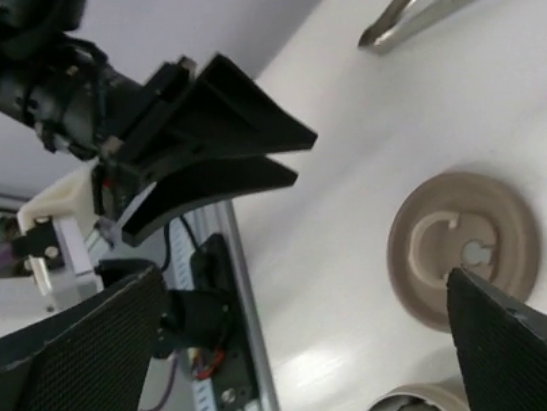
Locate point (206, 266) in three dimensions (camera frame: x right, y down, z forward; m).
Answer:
(-0.078, 0.072, 0.637)

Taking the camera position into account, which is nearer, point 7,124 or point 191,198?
point 191,198

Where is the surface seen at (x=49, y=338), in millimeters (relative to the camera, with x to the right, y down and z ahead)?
(-38, 23, 94)

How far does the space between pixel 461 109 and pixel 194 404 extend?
0.46 m

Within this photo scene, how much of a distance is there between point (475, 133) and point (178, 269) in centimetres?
45.0

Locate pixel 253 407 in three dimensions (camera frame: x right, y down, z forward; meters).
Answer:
(-0.019, 0.206, 0.544)

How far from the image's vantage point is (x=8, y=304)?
0.46 m

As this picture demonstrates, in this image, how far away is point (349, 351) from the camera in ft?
1.49

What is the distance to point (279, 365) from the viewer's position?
526 mm

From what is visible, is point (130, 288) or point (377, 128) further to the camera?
point (377, 128)

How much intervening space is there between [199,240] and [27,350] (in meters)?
0.60

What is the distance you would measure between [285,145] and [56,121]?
0.13 meters

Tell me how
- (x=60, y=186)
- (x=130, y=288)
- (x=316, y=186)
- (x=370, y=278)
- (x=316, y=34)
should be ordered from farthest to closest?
(x=316, y=34) → (x=316, y=186) → (x=370, y=278) → (x=60, y=186) → (x=130, y=288)

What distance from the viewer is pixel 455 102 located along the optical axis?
406 mm

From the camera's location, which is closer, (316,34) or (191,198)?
(191,198)

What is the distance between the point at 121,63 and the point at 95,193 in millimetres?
412

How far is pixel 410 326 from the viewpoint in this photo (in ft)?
1.34

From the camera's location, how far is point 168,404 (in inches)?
26.95

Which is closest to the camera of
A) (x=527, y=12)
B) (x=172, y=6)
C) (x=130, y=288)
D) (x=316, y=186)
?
(x=130, y=288)

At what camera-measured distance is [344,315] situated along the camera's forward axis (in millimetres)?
467

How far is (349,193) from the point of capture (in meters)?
0.48

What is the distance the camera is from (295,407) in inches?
19.64

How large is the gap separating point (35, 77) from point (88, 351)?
25.4 cm
